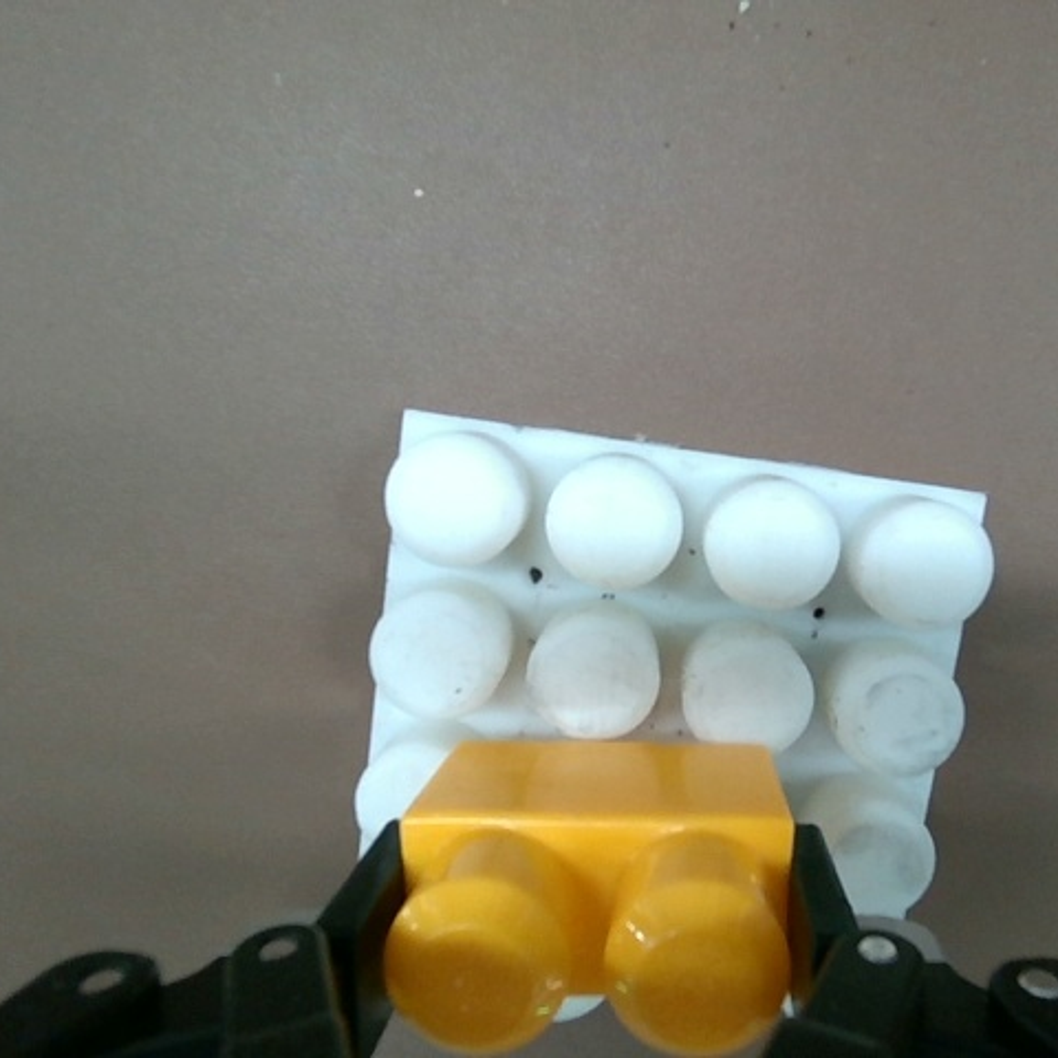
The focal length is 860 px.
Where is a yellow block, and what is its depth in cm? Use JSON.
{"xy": [578, 869], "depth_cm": 13.4}
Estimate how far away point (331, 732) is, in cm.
19.8
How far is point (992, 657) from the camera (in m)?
0.197
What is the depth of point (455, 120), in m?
0.179
